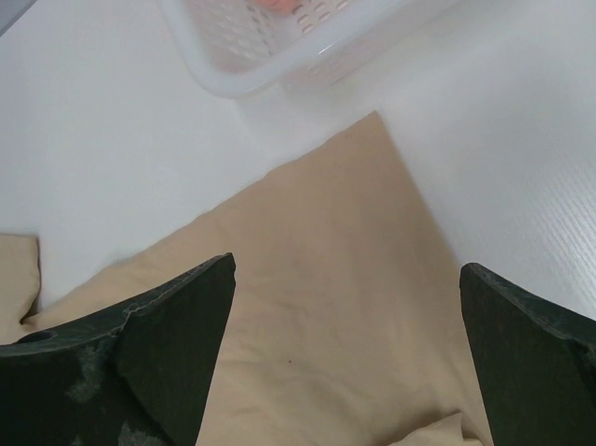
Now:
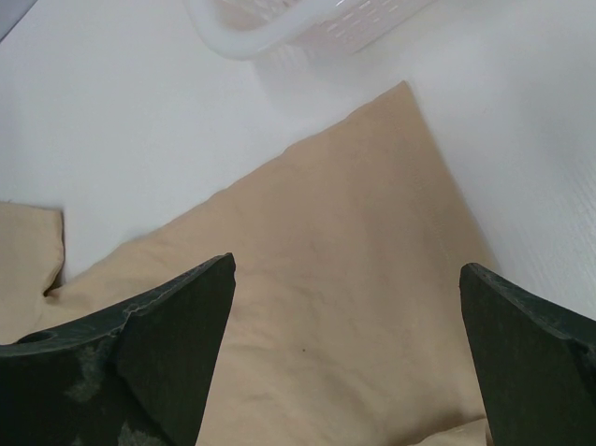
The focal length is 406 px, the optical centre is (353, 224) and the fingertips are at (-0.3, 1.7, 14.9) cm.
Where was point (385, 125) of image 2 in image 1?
[359, 150]
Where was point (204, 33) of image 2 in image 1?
[196, 75]
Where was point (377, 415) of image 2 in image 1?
[362, 418]
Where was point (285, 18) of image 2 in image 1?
[271, 64]
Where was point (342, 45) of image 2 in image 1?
[319, 79]
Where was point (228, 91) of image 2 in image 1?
[209, 121]
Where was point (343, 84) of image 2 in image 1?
[319, 113]
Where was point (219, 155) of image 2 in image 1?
[202, 181]
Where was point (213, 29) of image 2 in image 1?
[205, 71]
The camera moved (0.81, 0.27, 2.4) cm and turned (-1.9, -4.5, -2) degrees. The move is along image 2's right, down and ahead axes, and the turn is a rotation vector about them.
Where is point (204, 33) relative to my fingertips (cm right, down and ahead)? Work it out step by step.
Match in image 1: (196, 75)
Lens distortion: small
Corrected for the turn = (196, 75) rotated by (1.9, 4.5, 2) degrees = (235, 59)
Parallax in x = 235 - 204 = 31 px
Pixels from centre = 235 - 353 = -118 px
Depth = (focal length × move right - pixels from centre × move ahead) / parallax = (406 × 0.81 - (-118) × 2.4) / 31 = (328.86 - (-283.2)) / 31 = 612.06 / 31 = 19.7 cm
Right of the camera = (x - centre x) × depth / focal length = (204 - 353) × 19.7 / 406 = -7.2 cm
Down from the camera = (y - centre y) × depth / focal length = (33 - 224) × 19.7 / 406 = -9.3 cm
From the fingertips = (right, down, depth) - fingertips = (-7.2, -9.3, 19.7) - (-0.3, 1.7, 14.9) = (-6.9, -11.0, 4.8) cm
Between the fingers? no
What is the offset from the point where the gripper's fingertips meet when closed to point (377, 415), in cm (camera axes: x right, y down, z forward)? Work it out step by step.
Match in image 1: (362, 418)
Lens distortion: small
Corrected for the turn = (362, 418) rotated by (1.9, 4.5, 2) degrees = (387, 403)
Parallax in y = 403 - 415 = -12 px
Pixels from centre = 403 - 224 = 179 px
Depth = (focal length × move down - pixels from centre × move ahead) / parallax = (406 × 0.27 - 179 × 2.4) / (-12) = (109.62 - 429.6) / (-12) = -319.98 / (-12) = 26.7 cm
Right of the camera = (x - centre x) × depth / focal length = (377 - 353) × 26.7 / 406 = 1.6 cm
Down from the camera = (y - centre y) × depth / focal length = (415 - 224) × 26.7 / 406 = 12.6 cm
From the fingertips = (right, down, depth) - fingertips = (1.6, 12.6, 26.7) - (-0.3, 1.7, 14.9) = (1.9, 10.9, 11.8) cm
Between the fingers? no
